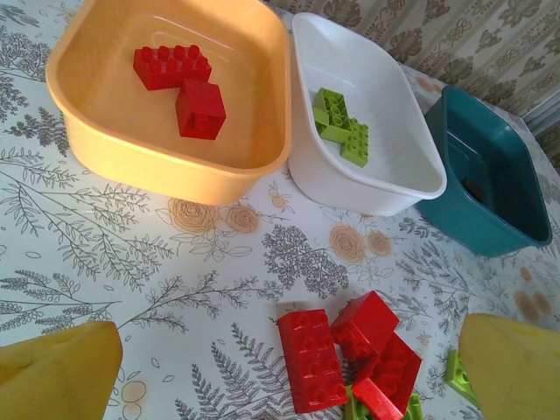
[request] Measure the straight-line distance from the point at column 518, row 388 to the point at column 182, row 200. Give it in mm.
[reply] 241 mm.
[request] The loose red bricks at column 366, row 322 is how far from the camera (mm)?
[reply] 251 mm.
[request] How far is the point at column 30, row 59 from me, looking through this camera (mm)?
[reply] 271 mm.
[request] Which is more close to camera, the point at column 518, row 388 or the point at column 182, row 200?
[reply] The point at column 518, row 388.
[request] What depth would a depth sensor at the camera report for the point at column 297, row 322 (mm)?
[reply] 236 mm.
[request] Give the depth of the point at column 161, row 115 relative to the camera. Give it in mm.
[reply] 300 mm.
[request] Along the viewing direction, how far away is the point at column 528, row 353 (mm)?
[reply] 68 mm.
